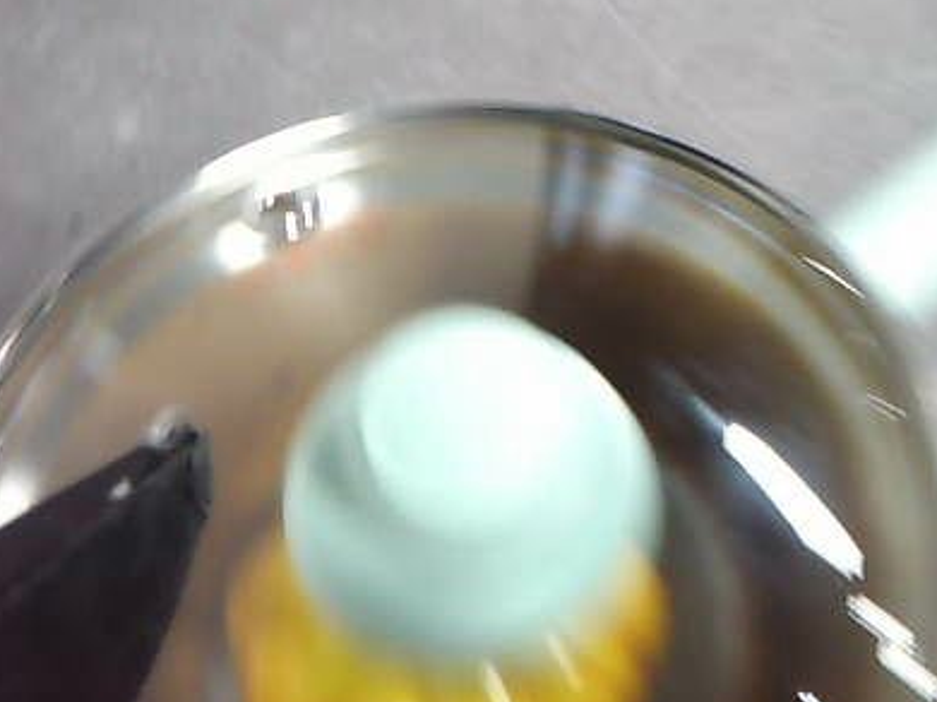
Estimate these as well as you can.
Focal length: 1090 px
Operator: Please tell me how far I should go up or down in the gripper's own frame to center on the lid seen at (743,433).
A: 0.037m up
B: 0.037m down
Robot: B
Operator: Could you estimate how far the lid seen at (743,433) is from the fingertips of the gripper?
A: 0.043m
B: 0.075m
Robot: B
